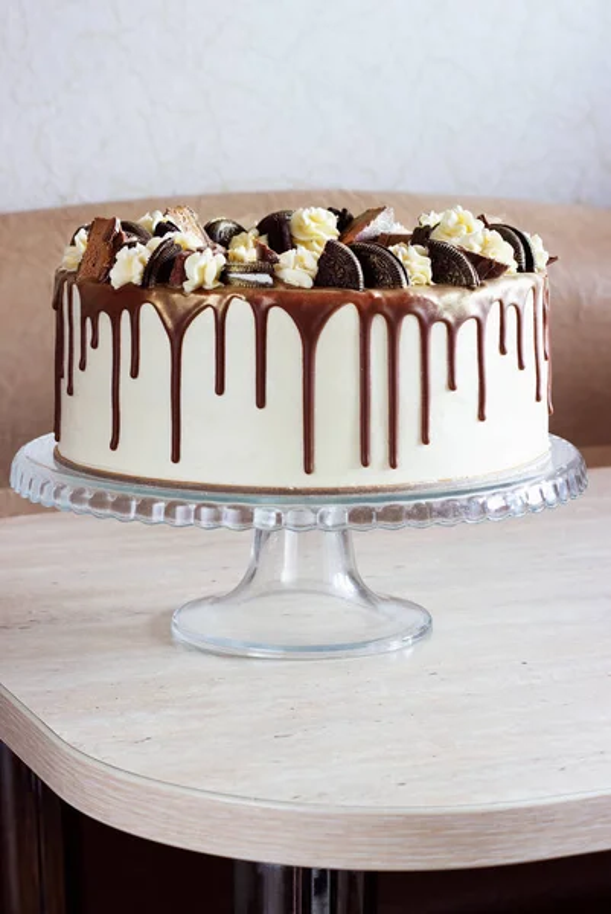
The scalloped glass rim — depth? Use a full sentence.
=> By my estimate, the scalloped glass rim is 1.3 metres from the camera.
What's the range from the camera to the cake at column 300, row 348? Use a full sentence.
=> The camera is separated from the cake at column 300, row 348 by 1.3 metres.
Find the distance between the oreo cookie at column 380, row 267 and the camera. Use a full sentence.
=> The oreo cookie at column 380, row 267 has a depth from the camera of 1.3 metres.
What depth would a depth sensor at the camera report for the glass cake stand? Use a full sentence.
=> The distance from the camera to the glass cake stand comes out to 1.4 metres.
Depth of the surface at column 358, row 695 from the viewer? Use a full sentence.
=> The depth of the surface at column 358, row 695 is 1.3 metres.
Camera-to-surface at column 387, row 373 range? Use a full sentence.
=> Along the camera's viewing axis, the surface at column 387, row 373 is 1.3 metres out.
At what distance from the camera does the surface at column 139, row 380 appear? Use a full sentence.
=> The depth of the surface at column 139, row 380 is 1.3 metres.
